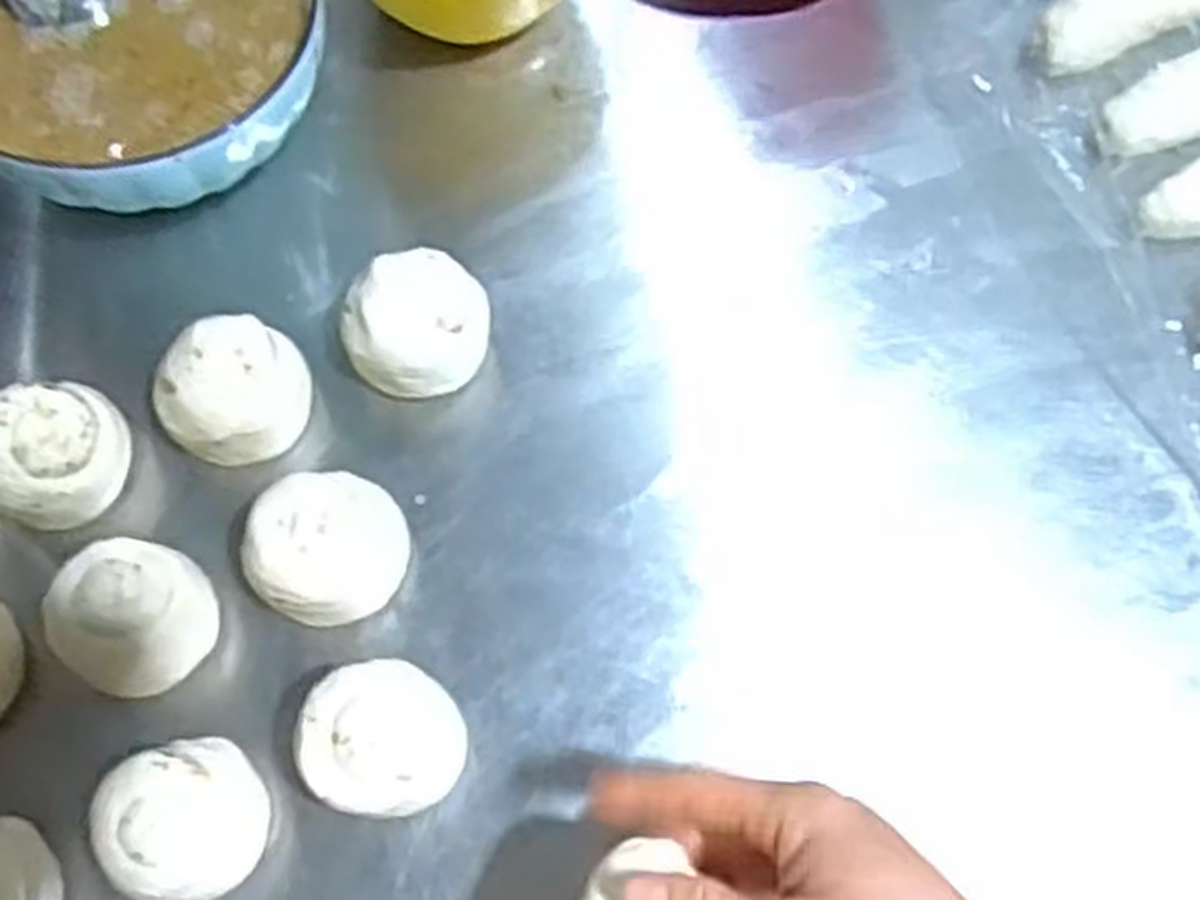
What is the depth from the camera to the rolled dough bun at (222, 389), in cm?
54.7
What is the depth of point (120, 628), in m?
0.477
